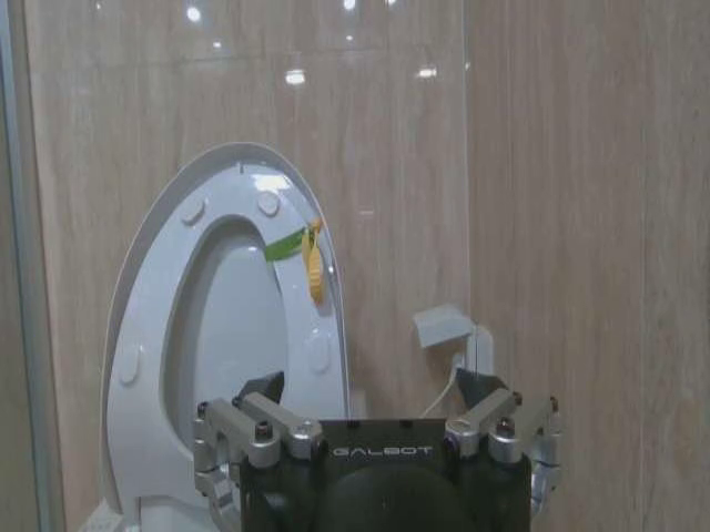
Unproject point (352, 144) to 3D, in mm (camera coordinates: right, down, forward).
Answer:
(-18, -236, 889)

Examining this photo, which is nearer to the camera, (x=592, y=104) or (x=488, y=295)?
(x=592, y=104)

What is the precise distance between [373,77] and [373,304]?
0.425m

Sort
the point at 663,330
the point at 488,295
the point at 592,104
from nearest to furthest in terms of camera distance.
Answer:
1. the point at 663,330
2. the point at 592,104
3. the point at 488,295

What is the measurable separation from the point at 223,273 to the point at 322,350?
0.742 ft

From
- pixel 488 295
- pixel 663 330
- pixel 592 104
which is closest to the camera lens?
pixel 663 330

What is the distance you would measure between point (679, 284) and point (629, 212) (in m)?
0.084

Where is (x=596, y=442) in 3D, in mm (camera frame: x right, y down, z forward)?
(322, 176, 478)

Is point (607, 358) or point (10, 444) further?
point (10, 444)

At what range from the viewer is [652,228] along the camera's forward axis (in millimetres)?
363

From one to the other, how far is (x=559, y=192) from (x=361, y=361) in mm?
530

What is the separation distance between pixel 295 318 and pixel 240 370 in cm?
14.3

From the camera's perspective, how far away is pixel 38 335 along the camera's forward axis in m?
0.884

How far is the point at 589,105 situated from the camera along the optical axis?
17.90 inches

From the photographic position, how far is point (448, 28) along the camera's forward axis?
0.887 meters

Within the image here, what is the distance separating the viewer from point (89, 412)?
2.935 ft

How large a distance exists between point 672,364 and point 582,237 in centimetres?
17.3

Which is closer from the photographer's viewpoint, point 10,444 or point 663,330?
point 663,330

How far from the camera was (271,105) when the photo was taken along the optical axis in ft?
2.911

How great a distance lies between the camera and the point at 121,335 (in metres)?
0.566

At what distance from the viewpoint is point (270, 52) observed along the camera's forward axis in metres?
0.882

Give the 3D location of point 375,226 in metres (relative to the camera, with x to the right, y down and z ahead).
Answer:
(0.040, -0.082, 0.890)

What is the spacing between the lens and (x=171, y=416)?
55.1 centimetres
